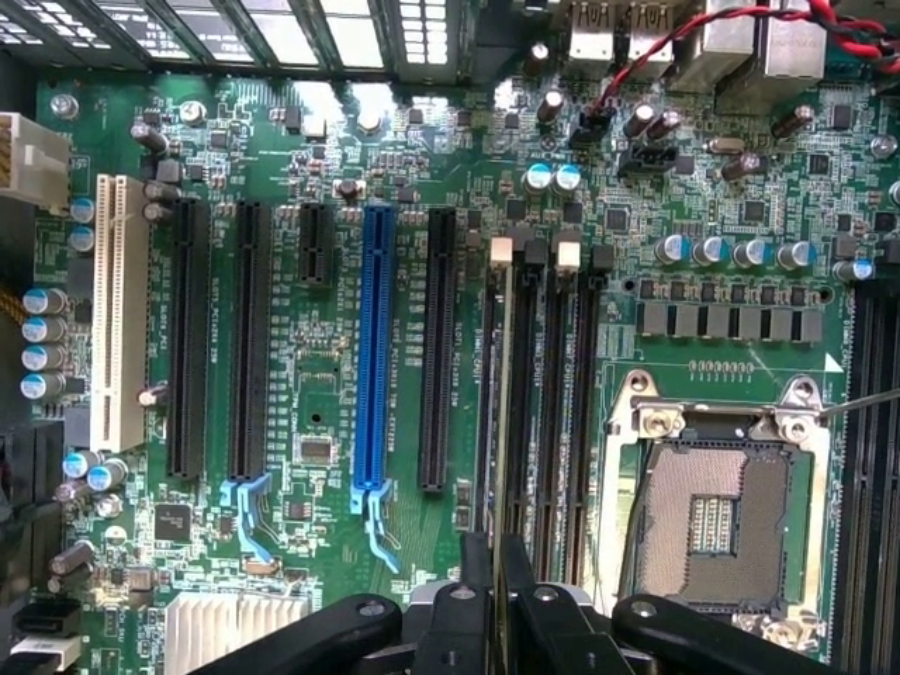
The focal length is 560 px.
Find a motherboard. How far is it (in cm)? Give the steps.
Position in the image: (348, 326)
Edge pixels: (27, 374), (848, 374)
Apparent size = 848 - 27 = 821 px
Actual size ≈ 27.2 cm
Distance from the camera = focal length * actual size / apparent size = 560 * 27.2 / 821 = 18.6 cm
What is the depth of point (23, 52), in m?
0.172
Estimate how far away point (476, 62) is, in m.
0.175
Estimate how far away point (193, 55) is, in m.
0.171
